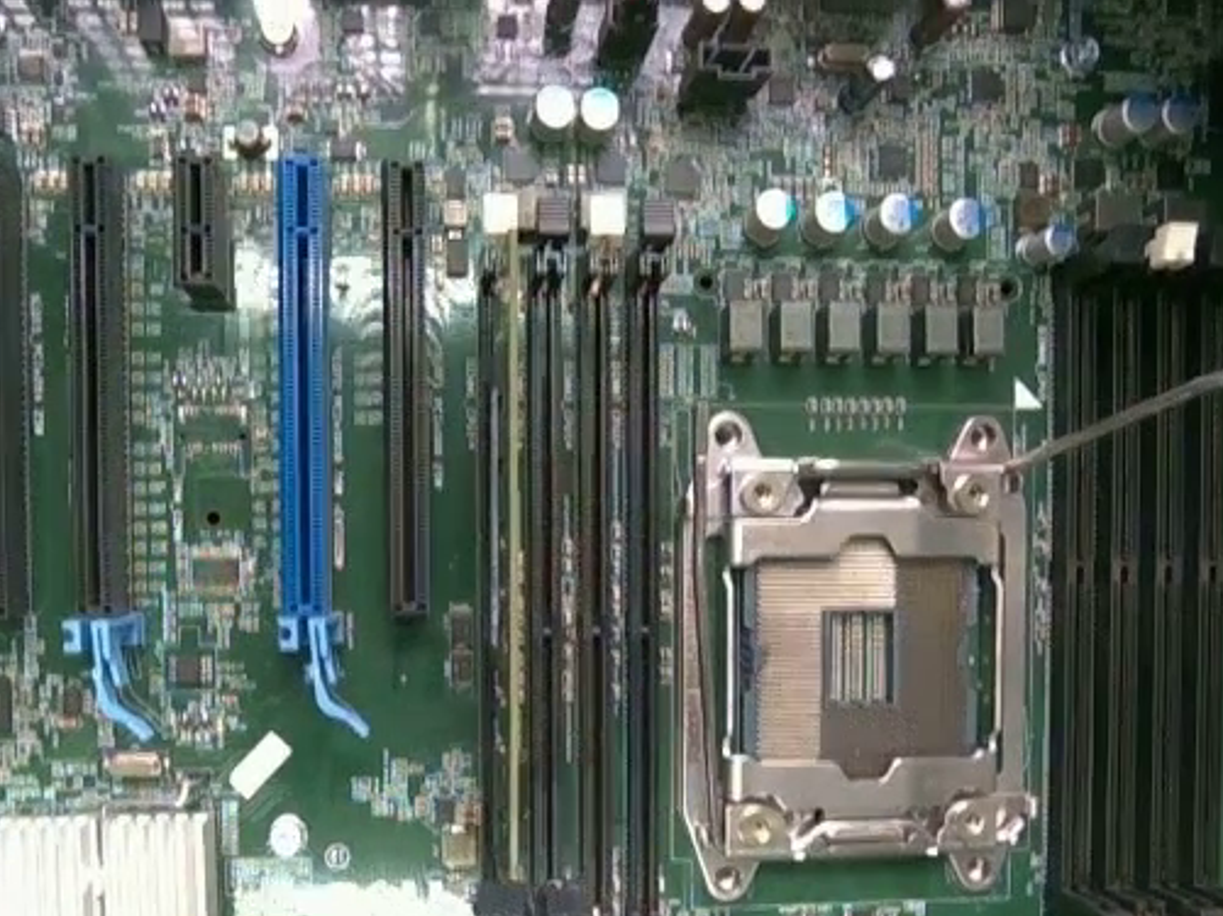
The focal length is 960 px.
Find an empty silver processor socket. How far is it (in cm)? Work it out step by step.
Pixel: (855, 646)
Endpoints: (847, 460), (854, 856)
Span in pixels = √((854 − 847)² + (856 − 460)²) = 396 px
Actual span ≈ 8.4 cm
Distance = focal length × actual span / span in pixels = 960 × 8.4 / 396 = 20.4 cm
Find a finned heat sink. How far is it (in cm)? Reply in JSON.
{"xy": [96, 914], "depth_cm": 18.9}
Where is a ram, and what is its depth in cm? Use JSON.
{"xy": [513, 597], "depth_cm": 20.0}
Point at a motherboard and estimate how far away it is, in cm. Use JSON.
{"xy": [218, 545], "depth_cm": 19.8}
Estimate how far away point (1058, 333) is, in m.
0.207
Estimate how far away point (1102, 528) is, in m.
0.208
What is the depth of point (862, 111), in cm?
20.4
